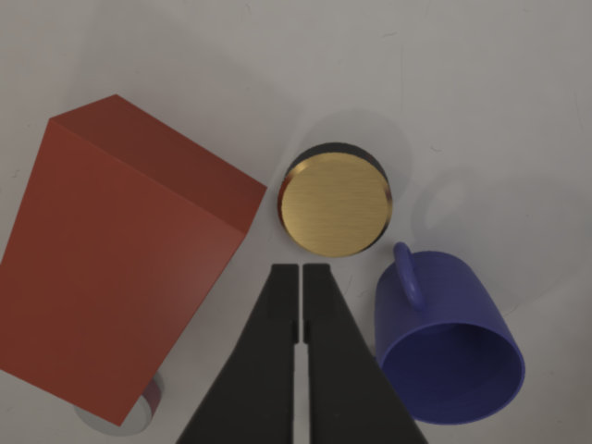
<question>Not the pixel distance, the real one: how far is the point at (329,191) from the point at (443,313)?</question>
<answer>112 mm</answer>
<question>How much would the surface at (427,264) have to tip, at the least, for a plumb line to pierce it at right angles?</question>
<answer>86°</answer>
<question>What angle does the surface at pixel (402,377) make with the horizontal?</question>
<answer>89°</answer>
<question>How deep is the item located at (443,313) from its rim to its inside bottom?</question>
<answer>91 mm</answer>
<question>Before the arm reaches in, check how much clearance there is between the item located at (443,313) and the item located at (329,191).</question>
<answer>11 mm</answer>
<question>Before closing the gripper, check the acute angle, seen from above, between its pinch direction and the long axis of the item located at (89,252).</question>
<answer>57°</answer>
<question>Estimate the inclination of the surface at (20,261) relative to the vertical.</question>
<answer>90°</answer>
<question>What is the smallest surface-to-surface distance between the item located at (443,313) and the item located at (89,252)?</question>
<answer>102 mm</answer>
